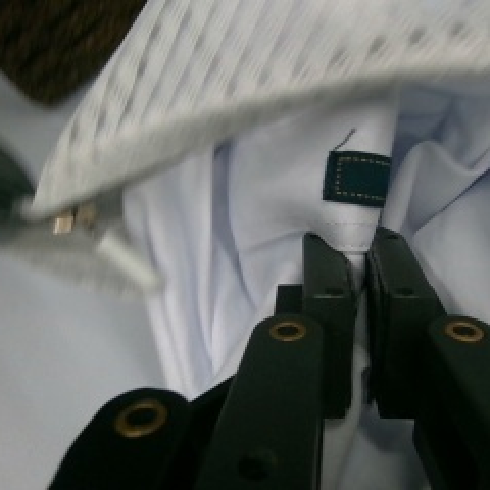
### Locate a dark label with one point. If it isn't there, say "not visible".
column 360, row 176

